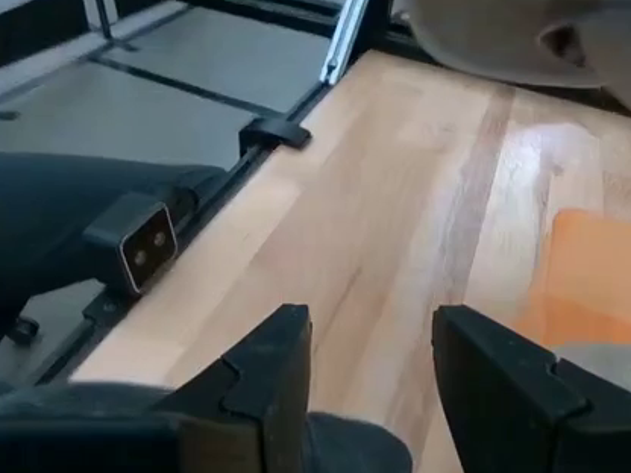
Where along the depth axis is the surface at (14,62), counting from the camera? Roughly 2160 millimeters.
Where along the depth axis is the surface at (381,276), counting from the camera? Roughly 336 millimeters.
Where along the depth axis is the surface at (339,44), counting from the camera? Roughly 539 millimeters.
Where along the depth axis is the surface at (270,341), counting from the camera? Roughly 82 millimeters.
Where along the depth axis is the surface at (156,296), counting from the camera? Roughly 311 millimeters.
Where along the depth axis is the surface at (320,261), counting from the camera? Roughly 343 millimeters.
